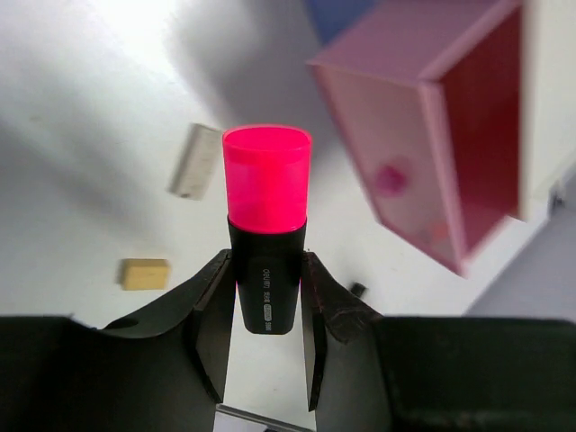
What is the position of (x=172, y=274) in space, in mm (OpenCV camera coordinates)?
(-93, 47, 301)

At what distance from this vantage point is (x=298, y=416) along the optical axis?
55.9 centimetres

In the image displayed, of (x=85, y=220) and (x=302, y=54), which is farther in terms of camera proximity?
(x=302, y=54)

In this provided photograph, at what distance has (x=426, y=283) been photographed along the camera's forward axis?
0.59 meters

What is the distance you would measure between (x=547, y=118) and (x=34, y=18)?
27.8 cm

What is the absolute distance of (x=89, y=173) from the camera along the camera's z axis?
9.01 inches

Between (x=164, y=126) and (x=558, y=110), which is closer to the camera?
(x=558, y=110)

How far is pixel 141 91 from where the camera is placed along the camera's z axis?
0.733 ft

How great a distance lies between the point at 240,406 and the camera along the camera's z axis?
452mm

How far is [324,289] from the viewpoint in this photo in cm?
9.9

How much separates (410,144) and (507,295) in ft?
2.64

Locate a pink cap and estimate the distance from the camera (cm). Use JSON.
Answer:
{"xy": [267, 226], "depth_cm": 11.7}

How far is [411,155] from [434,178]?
0.01 metres

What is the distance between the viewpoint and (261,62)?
0.26 m

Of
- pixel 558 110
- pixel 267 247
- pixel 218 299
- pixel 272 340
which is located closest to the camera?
pixel 218 299

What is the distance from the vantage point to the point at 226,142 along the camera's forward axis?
107 millimetres

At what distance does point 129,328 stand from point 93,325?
254 millimetres

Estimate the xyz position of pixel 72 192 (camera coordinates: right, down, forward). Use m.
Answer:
(-0.136, -0.018, 0.228)
